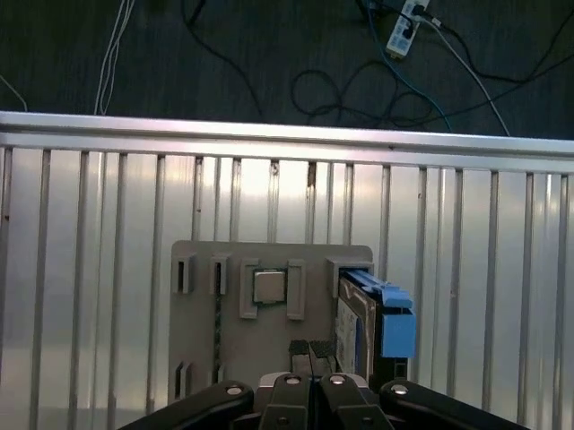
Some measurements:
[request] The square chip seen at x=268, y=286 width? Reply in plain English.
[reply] Looks like 3.1 cm.
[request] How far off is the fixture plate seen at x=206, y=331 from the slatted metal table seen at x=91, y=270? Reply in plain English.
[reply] 13.8 cm
